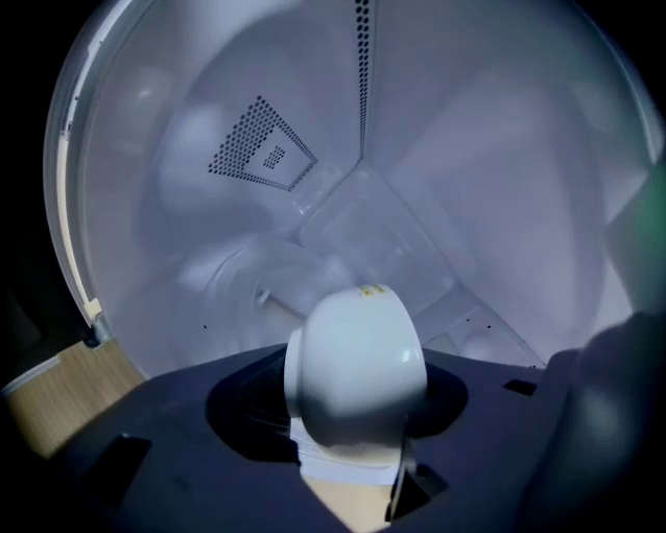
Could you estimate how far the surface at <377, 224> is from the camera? 25.2cm
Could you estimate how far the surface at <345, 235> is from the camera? 26.2cm
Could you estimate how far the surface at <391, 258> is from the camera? 26.6cm
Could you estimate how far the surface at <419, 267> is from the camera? 26.0cm
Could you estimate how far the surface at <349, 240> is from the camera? 26.4cm
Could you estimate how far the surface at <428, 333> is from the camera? 22.8cm
